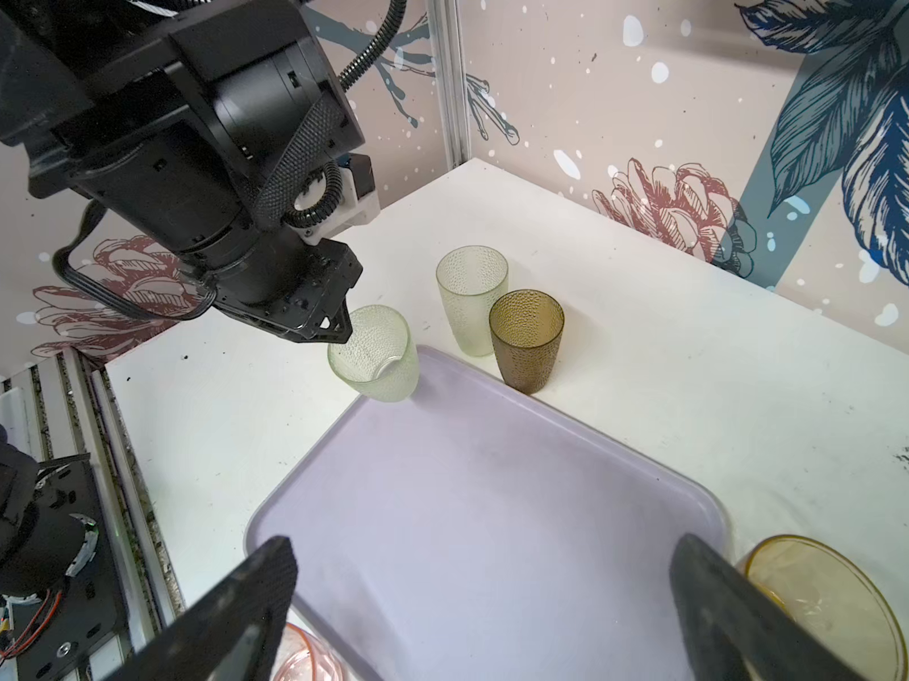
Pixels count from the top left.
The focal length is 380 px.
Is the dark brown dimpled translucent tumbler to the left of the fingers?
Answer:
No
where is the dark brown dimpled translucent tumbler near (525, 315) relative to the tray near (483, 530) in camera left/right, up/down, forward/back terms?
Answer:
Right by 4.8 cm; up by 19.1 cm; forward by 7.9 cm
